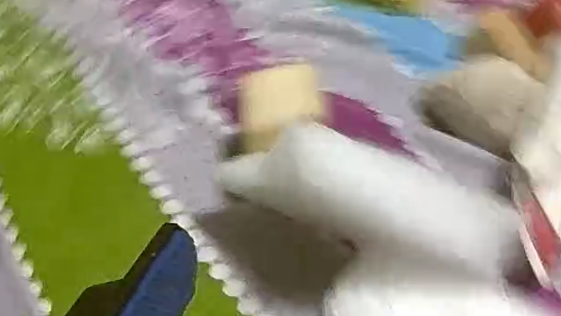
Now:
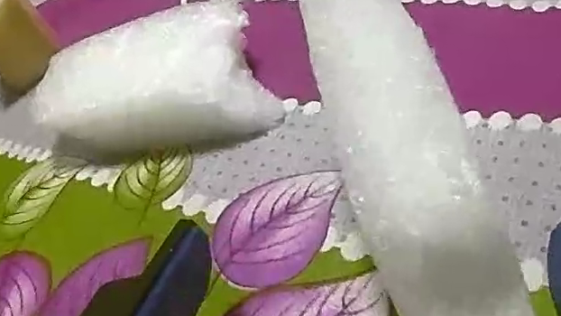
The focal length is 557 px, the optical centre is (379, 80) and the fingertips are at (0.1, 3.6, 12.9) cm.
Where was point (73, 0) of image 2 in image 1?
[352, 112]
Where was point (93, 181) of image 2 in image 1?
out of view
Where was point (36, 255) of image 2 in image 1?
out of view
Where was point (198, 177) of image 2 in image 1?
out of view
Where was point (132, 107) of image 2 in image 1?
out of view
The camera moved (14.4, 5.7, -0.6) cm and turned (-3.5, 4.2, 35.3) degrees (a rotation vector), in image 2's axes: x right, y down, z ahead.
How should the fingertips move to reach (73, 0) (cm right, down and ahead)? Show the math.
In image 1: (352, 112)
Lens distortion: too large to triangulate
Depth by eye ≈ 27.4 cm
Right of the camera ≈ -17.0 cm
Down from the camera ≈ -4.4 cm
Offset = (right, down, depth) − fingertips = (-17.0, -4.4, 27.4) − (0.1, 3.6, 12.9) = (-17.1, -8.0, 14.5) cm
Between the fingers? no
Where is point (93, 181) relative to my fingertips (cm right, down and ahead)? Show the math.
In image 1: out of view, so can't triangulate
Depth by eye ≈ 17.0 cm
Right of the camera ≈ -9.8 cm
Down from the camera ≈ 3.5 cm
Offset = (right, down, depth) − fingertips = (-9.8, 3.5, 17.0) − (0.1, 3.6, 12.9) = (-9.9, -0.1, 4.1) cm
Between the fingers? no
